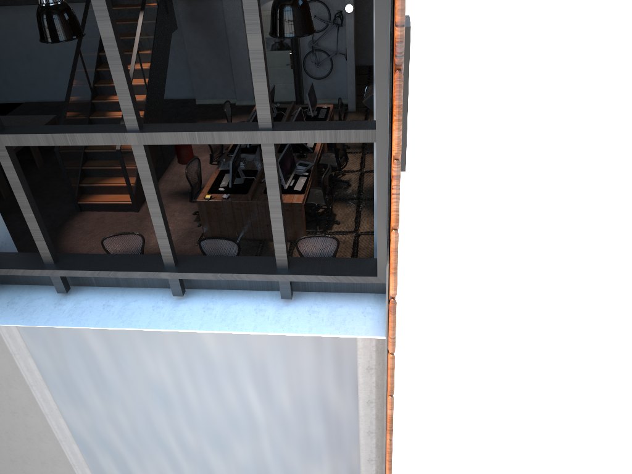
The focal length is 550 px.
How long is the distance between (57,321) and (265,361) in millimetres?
1407

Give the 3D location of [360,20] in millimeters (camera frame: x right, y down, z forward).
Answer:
(1259, -6174, 15621)

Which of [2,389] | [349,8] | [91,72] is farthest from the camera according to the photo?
[349,8]

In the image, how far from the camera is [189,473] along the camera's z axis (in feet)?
15.6

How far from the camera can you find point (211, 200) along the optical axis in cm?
884

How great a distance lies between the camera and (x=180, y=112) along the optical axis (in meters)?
14.1

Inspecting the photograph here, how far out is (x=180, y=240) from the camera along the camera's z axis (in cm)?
924

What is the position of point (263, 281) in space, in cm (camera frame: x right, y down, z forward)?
(-29, 25, 309)

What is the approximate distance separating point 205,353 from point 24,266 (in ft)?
4.40

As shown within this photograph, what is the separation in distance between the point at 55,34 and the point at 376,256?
13.7 feet

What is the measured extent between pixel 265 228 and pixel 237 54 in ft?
21.0

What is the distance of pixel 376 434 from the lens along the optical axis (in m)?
4.17

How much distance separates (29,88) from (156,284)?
14.6m

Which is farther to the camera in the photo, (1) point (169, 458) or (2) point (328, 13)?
(2) point (328, 13)

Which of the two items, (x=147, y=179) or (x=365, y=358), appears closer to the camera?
(x=147, y=179)

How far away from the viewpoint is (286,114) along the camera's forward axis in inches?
458

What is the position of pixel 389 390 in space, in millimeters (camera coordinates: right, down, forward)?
(354, 744, 2646)

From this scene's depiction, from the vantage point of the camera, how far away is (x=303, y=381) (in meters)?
3.91

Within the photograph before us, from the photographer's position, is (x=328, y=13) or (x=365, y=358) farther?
(x=328, y=13)

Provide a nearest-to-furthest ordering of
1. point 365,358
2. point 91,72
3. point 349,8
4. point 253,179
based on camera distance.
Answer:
point 365,358
point 253,179
point 91,72
point 349,8

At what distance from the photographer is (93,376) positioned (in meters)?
4.15

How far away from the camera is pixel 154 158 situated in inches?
427

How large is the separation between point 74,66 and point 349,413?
8.77m
